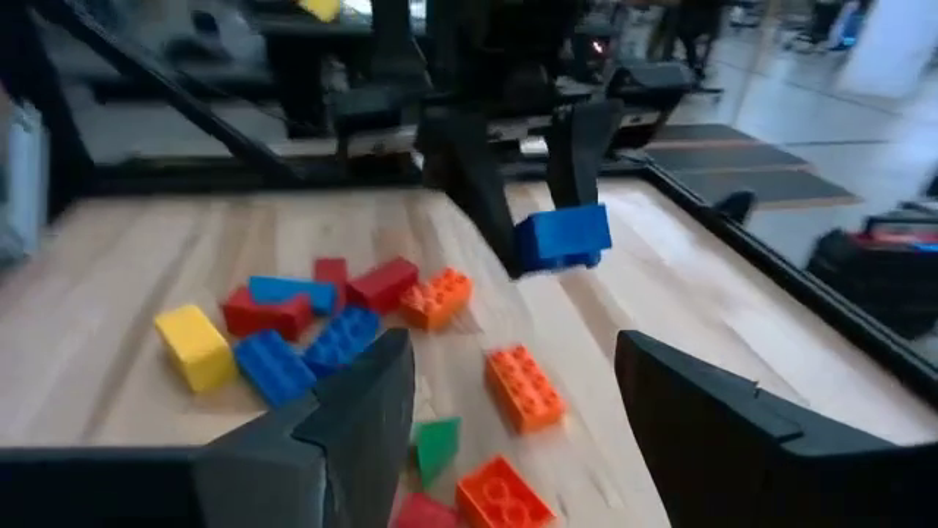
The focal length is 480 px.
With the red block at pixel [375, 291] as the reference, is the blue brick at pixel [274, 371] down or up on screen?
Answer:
down
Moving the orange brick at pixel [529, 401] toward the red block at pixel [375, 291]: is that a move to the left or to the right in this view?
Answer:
left
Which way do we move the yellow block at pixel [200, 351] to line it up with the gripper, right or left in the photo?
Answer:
right
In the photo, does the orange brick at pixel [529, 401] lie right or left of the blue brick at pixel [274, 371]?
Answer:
right
